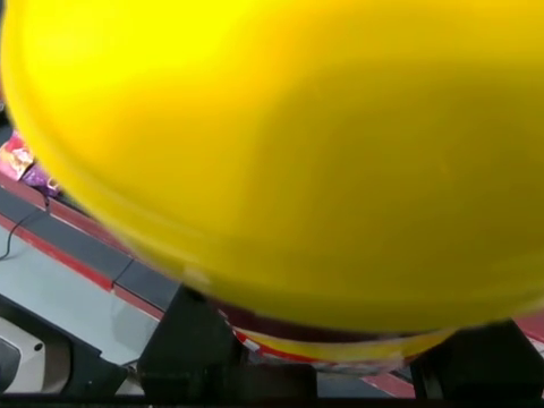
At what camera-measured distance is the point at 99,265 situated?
1.174m

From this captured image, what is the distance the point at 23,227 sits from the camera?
1.261 m

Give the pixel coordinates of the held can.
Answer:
[314, 170]

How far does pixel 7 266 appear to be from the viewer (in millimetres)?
1325

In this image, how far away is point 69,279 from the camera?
1263 mm

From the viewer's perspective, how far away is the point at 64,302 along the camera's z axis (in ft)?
4.041

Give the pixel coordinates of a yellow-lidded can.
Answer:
(324, 147)

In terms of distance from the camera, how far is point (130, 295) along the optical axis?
3.738 feet

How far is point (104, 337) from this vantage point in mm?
1160

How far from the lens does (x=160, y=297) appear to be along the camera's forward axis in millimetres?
1114
